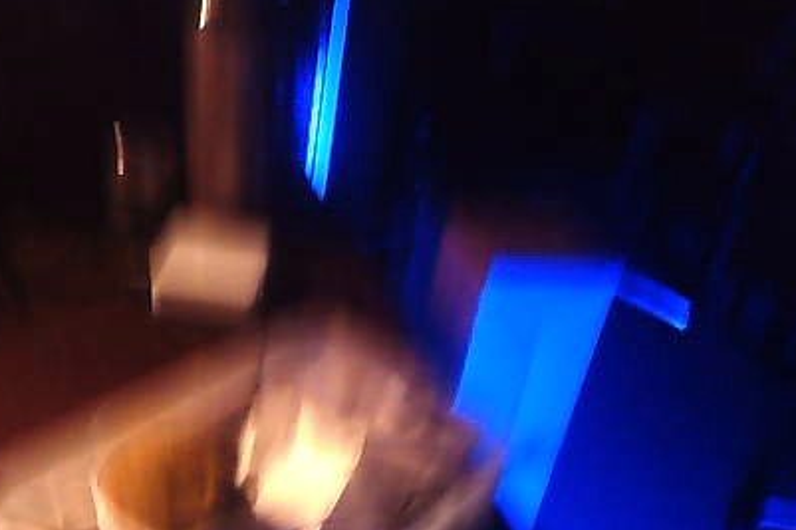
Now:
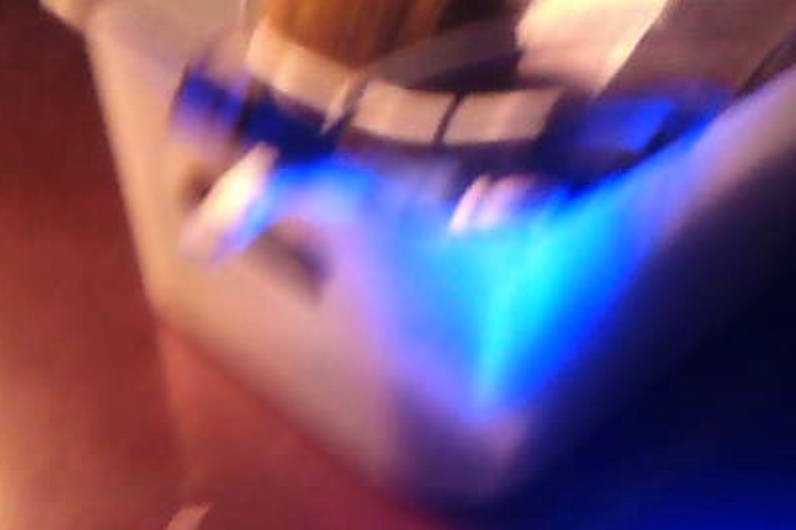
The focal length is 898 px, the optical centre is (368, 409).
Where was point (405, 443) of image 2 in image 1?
out of view
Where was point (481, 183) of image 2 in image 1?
out of view
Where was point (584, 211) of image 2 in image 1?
out of view
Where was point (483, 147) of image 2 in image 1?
out of view
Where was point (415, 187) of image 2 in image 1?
out of view
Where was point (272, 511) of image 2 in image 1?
out of view
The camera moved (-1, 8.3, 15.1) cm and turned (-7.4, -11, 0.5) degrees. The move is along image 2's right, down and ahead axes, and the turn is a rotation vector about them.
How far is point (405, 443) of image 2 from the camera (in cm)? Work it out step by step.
Match in image 1: out of view, so can't triangulate
Depth ≈ 21.3 cm
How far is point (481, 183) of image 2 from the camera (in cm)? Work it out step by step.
Match in image 1: out of view, so can't triangulate
Depth ≈ 16.7 cm
